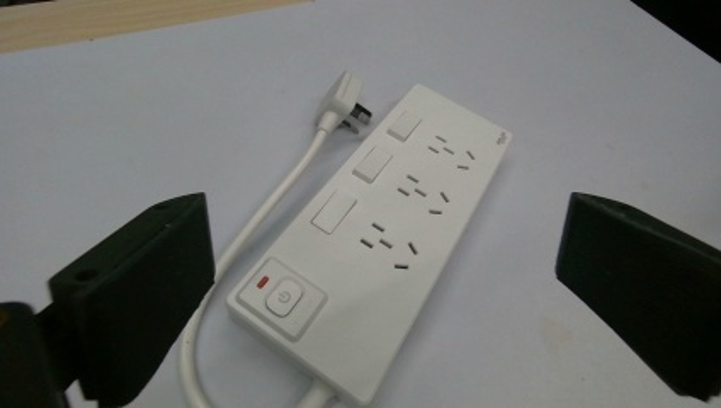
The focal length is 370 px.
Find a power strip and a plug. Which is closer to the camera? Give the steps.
Power strip: pixel (332, 293), depth ≈ 19.2 cm
Plug: pixel (340, 113), depth ≈ 26.1 cm
Depths: 19.2 < 26.1
Closer to the camera: power strip
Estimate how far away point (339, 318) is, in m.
0.19
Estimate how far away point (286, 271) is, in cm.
19.3
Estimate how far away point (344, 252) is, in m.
0.20
